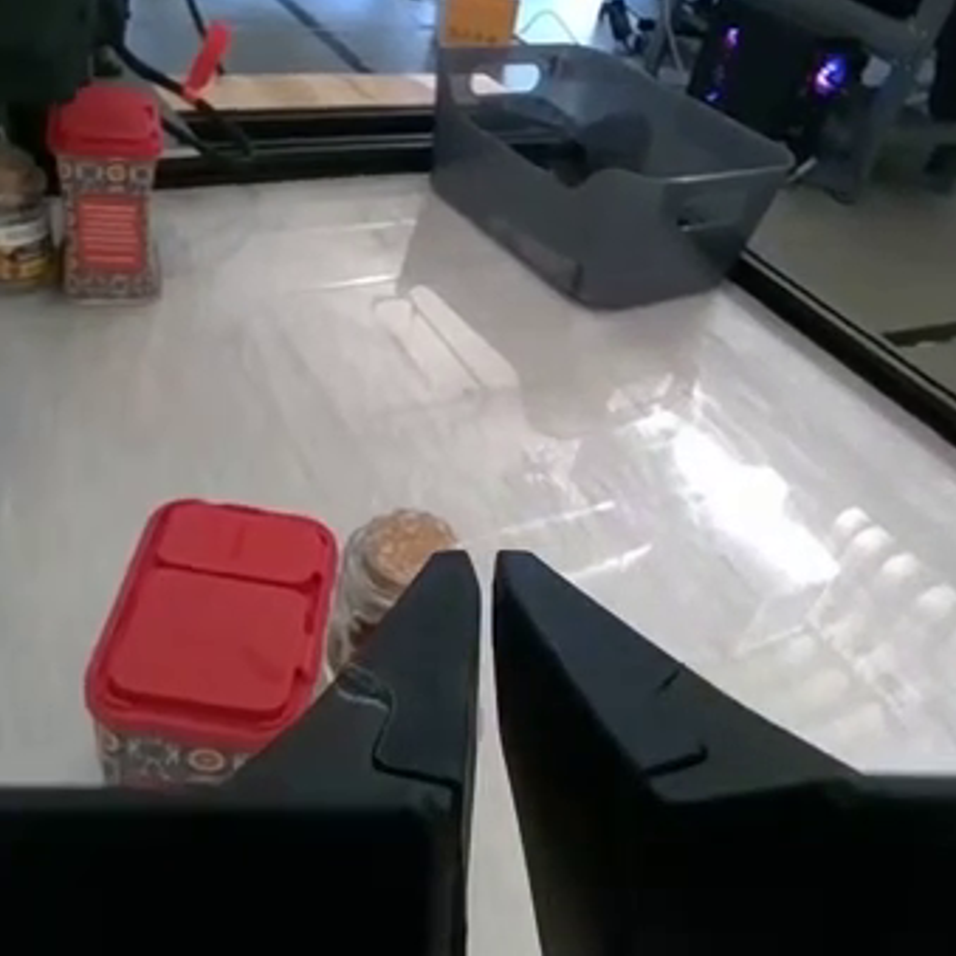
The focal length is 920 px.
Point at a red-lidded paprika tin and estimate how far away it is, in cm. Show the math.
Pixel: (210, 633)
Endpoints: (104, 631), (321, 664)
Span in the image = sqrt((321 - 104)**2 + (664 - 631)**2) = 219 px
Actual span ~ 4.9 cm
Distance from the camera = focal length * actual span / span in the image = 920 * 4.9 / 219 = 20.6 cm
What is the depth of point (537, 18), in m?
4.261
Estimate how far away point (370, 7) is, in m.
4.064
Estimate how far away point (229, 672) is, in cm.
19.9
